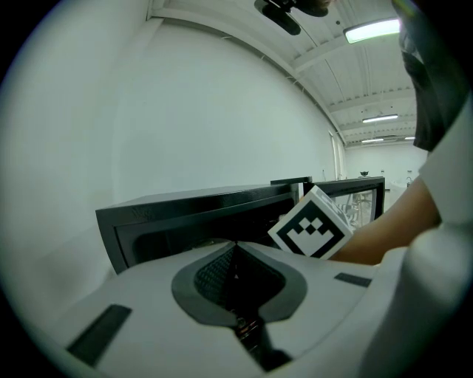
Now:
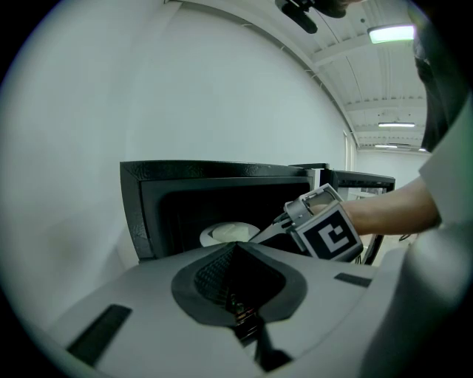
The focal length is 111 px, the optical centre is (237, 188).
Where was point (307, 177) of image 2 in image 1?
[291, 192]
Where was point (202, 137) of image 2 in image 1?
[186, 156]
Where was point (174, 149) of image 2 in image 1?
[159, 170]
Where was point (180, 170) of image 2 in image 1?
[150, 213]
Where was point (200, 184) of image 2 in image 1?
[172, 224]
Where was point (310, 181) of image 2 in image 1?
[294, 196]
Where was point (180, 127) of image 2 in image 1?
[164, 147]
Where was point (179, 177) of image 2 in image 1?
[150, 220]
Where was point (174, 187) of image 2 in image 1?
[146, 229]
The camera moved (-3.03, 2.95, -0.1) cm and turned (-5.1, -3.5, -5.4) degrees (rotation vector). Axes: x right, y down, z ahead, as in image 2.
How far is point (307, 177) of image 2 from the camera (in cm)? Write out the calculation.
In image 1: (291, 192)
Lens distortion: too large to triangulate
Estimated depth ≈ 25.3 cm
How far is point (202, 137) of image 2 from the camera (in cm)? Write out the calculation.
In image 1: (186, 156)
Lens distortion: small
With the camera's turn undone = (186, 156) rotated by (5.1, 3.5, 5.4) degrees = (196, 142)
Shift in x = 196 - 202 = -6 px, too small to triangulate
Estimated depth ≈ 55.3 cm
